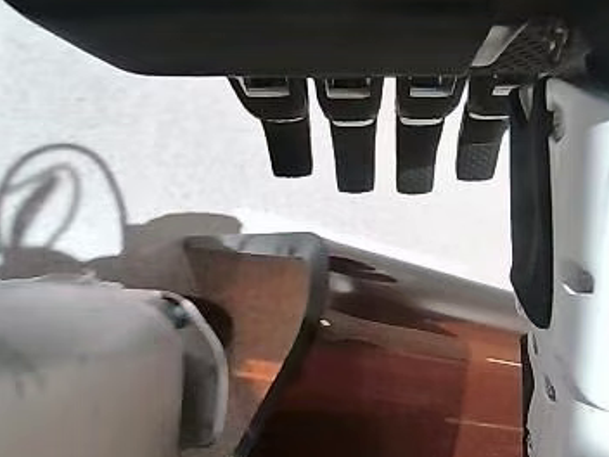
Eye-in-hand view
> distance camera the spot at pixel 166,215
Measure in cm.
52.9 centimetres
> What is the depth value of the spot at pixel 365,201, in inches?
24.1 inches
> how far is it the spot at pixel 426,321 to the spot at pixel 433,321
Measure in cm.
0.3 centimetres
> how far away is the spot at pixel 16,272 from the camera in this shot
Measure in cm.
47.7 centimetres
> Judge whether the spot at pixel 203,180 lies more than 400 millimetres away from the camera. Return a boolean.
true
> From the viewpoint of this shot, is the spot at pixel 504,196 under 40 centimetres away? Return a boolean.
false
